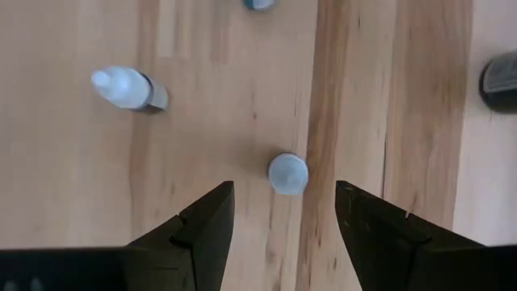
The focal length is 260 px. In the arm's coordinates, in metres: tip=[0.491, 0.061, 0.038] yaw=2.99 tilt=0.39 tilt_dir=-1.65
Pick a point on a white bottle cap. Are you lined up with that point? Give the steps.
White bottle cap: pixel (287, 170)
Spot straight below the gripper: (285, 190)
Offset right in the image ≈ 0.001 m
Offset up in the image ≈ 0.008 m
Image right, in the arm's axes = (cos(yaw), sin(yaw)) = (cos(2.99), sin(2.99)) = (-0.989, 0.151)
Image up, in the arm's axes = (-sin(yaw), cos(yaw)) = (-0.151, -0.989)
Move = offset right × image right + offset up × image up = 0.001 × (-0.989, 0.151) + 0.008 × (-0.151, -0.989) = (-0.002, -0.008) m
New position = tip + move = (0.491, 0.061) + (-0.002, -0.008) = (0.489, 0.053) m
Length of the move = √((-0.002)² + (-0.008)²) = 0.008 m
Lined up (within 0.02 m)? 0.008 < 0.02, so yes
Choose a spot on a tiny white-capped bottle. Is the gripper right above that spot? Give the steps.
Tiny white-capped bottle: pixel (124, 86)
Spot straight below the gripper: (285, 190)
Offset right in the image ≈ -0.067 m
Offset up in the image ≈ 0.043 m
Image right, in the arm's axes = (cos(yaw), sin(yaw)) = (cos(2.99), sin(2.99)) = (-0.989, 0.151)
Image up, in the arm's axes = (-sin(yaw), cos(yaw)) = (-0.151, -0.989)
Move = offset right × image right + offset up × image up = -0.067 × (-0.989, 0.151) + 0.043 × (-0.151, -0.989) = (0.060, -0.053) m
New position = tip + move = (0.491, 0.061) + (0.060, -0.053) = (0.551, 0.008) m
Length of the move = √(0.060² + (-0.053)²) = 0.080 m
Lined up (within 0.02 m)? 0.080 ≥ 0.02, so no
